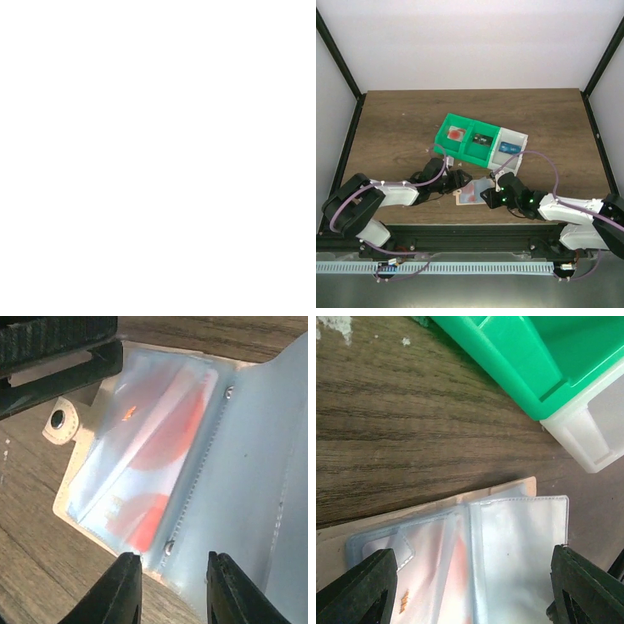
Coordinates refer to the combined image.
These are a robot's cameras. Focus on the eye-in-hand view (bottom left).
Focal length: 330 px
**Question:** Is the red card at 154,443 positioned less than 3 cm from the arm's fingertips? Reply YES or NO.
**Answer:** NO

